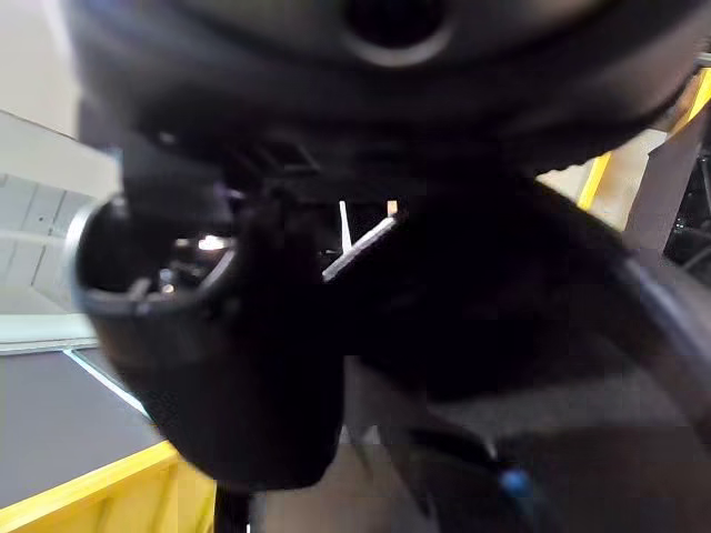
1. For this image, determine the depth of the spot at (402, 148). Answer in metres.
About 0.052 metres.
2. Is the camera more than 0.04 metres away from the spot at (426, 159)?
Yes.
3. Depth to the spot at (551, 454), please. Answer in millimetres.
About 64 millimetres.
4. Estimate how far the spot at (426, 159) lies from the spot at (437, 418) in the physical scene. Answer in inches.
About 2.1 inches.
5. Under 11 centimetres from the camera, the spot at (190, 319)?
Yes.
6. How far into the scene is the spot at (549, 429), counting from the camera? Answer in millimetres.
About 65 millimetres.
